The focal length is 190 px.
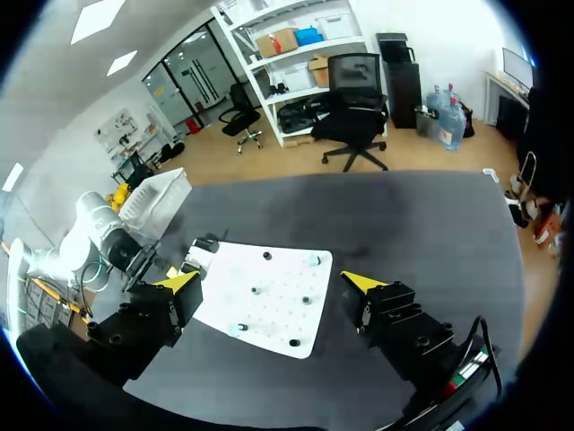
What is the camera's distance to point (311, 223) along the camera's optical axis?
32.2 cm

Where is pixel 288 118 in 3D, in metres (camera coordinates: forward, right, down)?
(1.829, 0.125, -0.952)

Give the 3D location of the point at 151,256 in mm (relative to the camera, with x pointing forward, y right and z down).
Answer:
(298, -239, 90)

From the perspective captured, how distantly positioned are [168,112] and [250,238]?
5.24 metres

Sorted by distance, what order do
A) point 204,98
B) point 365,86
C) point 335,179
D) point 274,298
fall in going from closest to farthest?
point 274,298, point 335,179, point 365,86, point 204,98

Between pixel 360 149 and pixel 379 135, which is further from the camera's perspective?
pixel 379 135

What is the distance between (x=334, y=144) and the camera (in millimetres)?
1756

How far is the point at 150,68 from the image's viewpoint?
9.717 ft

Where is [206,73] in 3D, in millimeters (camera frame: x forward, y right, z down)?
(3114, -1495, -2920)

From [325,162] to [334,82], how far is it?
72.6cm

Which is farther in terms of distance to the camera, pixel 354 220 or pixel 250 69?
pixel 250 69

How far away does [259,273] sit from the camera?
289 mm

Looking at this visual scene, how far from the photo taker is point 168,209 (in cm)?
50.8

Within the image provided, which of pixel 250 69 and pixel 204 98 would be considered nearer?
pixel 250 69

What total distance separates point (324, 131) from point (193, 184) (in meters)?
1.83

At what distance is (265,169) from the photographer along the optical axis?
6.247ft

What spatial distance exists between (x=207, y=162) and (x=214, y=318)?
104.47 inches

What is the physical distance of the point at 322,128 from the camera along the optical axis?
4.051ft

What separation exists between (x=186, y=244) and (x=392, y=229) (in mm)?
428

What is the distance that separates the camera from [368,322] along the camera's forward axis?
68 millimetres

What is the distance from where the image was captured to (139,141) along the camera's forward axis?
3.46m

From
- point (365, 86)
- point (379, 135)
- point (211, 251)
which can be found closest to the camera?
point (211, 251)

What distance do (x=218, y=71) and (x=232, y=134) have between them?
2283 mm
